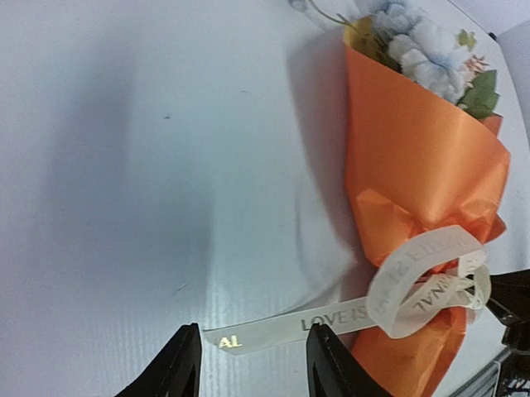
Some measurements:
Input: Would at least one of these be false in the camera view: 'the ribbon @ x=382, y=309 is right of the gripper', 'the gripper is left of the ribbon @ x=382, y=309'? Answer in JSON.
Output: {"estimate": "no"}
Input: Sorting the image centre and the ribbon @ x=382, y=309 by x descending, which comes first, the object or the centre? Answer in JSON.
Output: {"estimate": "the object"}
